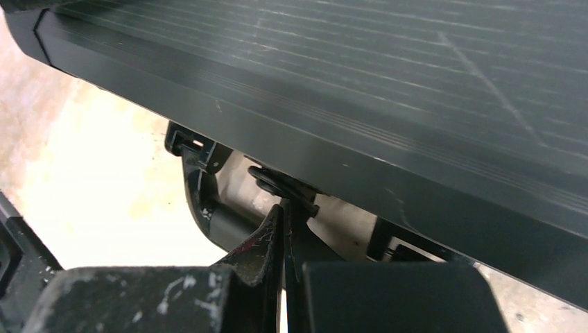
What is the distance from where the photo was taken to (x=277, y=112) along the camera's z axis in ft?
0.254

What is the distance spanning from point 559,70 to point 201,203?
16.0 centimetres

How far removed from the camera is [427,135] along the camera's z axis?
6.3cm

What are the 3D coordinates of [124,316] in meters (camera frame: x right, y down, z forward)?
(-0.017, 0.015, 0.030)

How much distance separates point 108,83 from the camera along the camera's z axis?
0.381 feet

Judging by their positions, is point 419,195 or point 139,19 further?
point 139,19

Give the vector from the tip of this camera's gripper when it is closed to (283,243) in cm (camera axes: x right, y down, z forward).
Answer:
(0.0, 0.4, -5.0)

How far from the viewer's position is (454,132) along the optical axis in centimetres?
6.1

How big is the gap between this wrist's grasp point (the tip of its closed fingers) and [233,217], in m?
0.037

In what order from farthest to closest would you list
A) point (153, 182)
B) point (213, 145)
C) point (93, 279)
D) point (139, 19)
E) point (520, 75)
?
point (153, 182), point (213, 145), point (139, 19), point (520, 75), point (93, 279)

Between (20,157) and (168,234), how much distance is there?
21.4cm

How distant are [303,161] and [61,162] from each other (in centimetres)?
28.9

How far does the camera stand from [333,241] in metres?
0.165

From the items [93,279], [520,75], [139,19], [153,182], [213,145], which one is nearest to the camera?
[93,279]

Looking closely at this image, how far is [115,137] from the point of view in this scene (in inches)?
9.74

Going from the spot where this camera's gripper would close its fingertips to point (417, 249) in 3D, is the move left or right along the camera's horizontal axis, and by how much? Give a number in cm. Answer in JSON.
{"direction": "right", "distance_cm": 5.2}

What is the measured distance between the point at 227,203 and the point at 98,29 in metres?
0.116

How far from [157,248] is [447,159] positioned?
20.6cm

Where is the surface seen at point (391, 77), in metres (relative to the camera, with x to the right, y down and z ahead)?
(0.022, -0.021, 0.068)

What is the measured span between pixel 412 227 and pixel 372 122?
25mm

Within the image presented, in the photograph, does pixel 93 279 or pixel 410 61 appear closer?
pixel 93 279

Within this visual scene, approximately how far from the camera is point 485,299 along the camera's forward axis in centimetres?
3.1

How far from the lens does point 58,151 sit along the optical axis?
27.4 cm

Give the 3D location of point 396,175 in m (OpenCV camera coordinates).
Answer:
(0.022, 0.001, 0.065)

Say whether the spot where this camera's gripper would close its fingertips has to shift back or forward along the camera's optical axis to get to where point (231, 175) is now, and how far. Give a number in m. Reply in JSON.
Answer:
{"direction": "forward", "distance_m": 0.048}

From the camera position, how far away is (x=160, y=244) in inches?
8.28

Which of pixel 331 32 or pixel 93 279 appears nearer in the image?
pixel 93 279
